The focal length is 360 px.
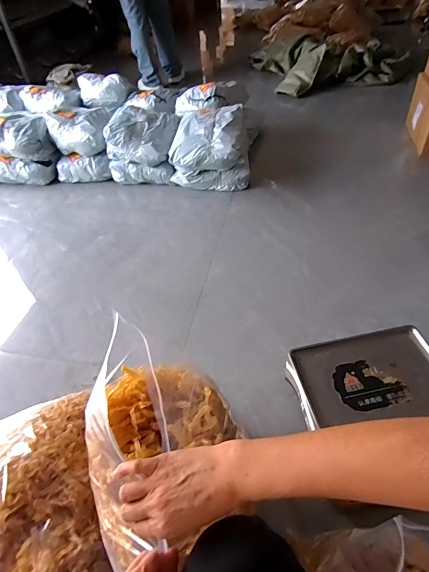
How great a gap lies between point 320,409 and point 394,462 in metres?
0.527

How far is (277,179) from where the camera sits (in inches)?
70.74

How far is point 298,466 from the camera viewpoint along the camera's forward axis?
317 mm

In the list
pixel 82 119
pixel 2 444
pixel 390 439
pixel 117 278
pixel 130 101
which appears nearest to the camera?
pixel 390 439

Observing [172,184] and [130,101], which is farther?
[130,101]

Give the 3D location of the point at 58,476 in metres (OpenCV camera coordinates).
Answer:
(-0.266, 0.326, 0.619)

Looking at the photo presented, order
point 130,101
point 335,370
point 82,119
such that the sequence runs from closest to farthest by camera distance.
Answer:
1. point 335,370
2. point 82,119
3. point 130,101

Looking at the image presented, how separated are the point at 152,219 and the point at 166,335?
2.234 feet

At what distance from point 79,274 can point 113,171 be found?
1.997 ft

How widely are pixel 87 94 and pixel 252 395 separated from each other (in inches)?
68.65

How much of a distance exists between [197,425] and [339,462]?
0.264m

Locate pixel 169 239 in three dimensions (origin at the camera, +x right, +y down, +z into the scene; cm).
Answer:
(-17.2, -18.2, 139.9)

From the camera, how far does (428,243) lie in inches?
50.65

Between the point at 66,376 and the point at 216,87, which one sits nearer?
the point at 66,376

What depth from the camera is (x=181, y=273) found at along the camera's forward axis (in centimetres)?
125.7

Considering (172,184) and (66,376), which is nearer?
(66,376)

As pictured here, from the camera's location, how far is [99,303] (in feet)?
3.926

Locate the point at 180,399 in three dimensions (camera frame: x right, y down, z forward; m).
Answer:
(-0.051, 0.171, 0.543)

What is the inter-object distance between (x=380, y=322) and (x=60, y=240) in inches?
47.38

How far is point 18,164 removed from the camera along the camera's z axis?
1.659 meters

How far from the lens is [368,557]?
0.463 meters

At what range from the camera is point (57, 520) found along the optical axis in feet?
1.940

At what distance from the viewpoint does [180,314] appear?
3.716ft
